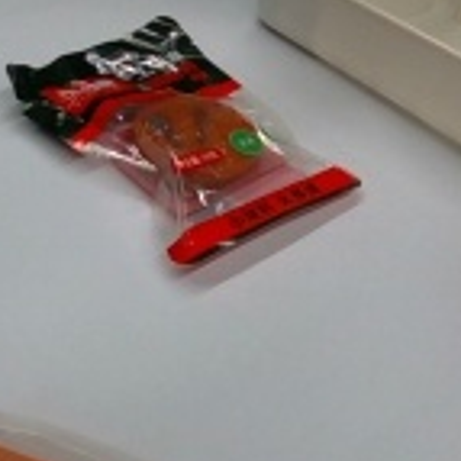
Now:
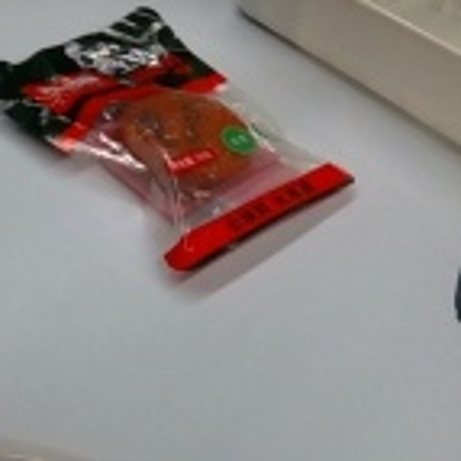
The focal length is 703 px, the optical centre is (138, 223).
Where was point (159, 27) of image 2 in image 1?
[178, 35]
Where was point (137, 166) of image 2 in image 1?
[147, 165]
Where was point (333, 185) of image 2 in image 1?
[339, 187]
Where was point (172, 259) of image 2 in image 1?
[174, 253]
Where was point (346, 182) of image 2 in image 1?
[353, 184]
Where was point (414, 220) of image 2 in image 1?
[420, 224]
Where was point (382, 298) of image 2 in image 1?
[381, 297]
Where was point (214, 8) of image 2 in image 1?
[235, 18]
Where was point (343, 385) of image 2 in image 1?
[335, 378]
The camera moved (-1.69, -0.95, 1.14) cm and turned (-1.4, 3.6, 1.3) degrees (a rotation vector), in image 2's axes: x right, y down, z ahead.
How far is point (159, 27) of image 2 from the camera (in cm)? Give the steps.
In image 1: (178, 35)
Lens distortion: small
Corrected for the turn = (178, 35) rotated by (1.4, -3.6, -1.3) degrees = (129, 16)
Shift in x = 129 − 159 = -30 px
Pixels from centre = 129 − 138 = -9 px
Depth = (focal length × move right − pixels from centre × move ahead) ÷ shift = (703 × (-1.69) − (-9) × 1.14) ÷ (-30) = (-1188.07 − (-10.26)) ÷ (-30) = -1177.81 ÷ (-30) = 39.3 cm
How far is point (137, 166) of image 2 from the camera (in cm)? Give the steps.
In image 1: (147, 165)
Lens distortion: small
Corrected for the turn = (147, 165) rotated by (1.4, -3.6, -1.3) degrees = (101, 148)
Shift in x = 101 − 137 = -36 px
Pixels from centre = 101 − 138 = -37 px
Depth = (focal length × move right − pixels from centre × move ahead) ÷ shift = (703 × (-1.69) − (-37) × 1.14) ÷ (-36) = (-1188.07 − (-42.18)) ÷ (-36) = -1145.89 ÷ (-36) = 31.8 cm
